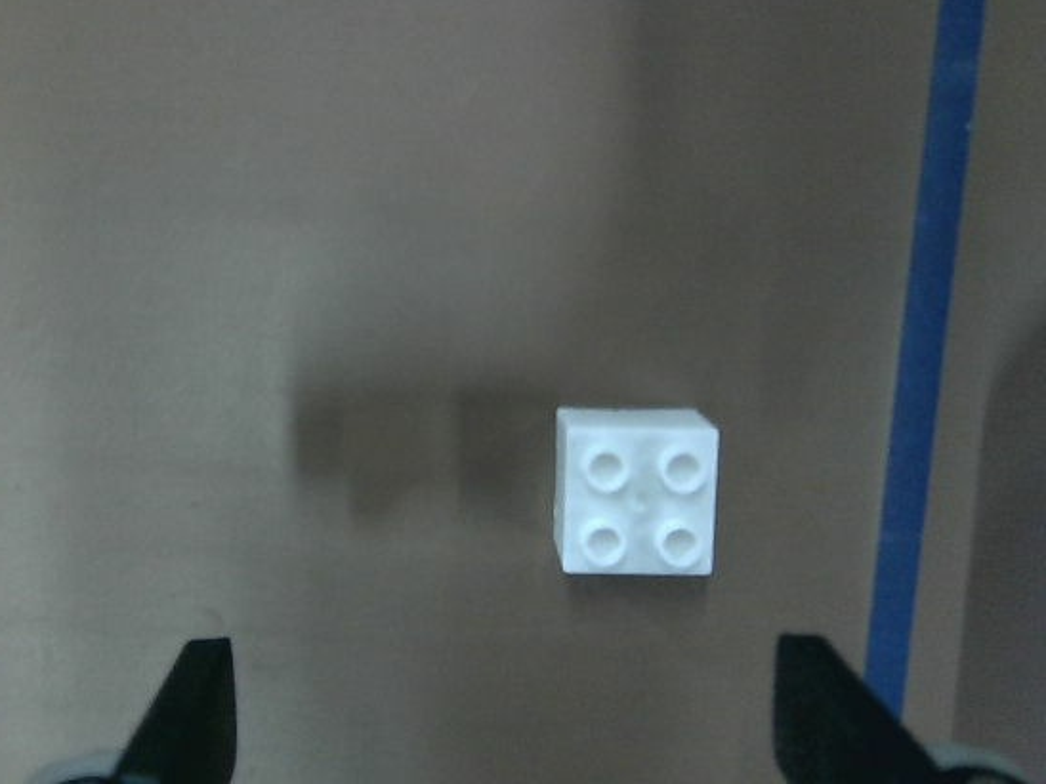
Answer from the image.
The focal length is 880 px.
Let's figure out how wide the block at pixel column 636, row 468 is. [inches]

Roughly 1.3 in

